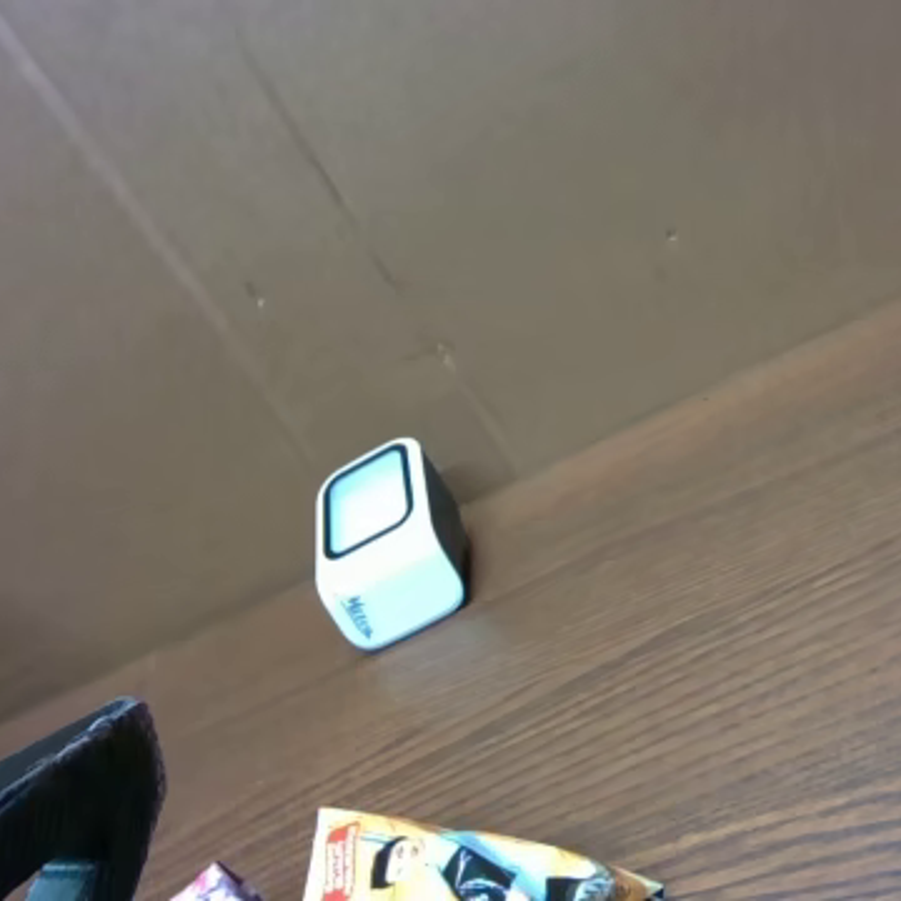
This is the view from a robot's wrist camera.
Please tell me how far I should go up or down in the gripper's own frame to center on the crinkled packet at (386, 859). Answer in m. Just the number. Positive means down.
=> 0.178
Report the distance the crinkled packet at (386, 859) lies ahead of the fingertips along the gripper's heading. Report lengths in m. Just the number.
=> 0.125
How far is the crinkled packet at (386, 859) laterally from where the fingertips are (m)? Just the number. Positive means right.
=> -0.057
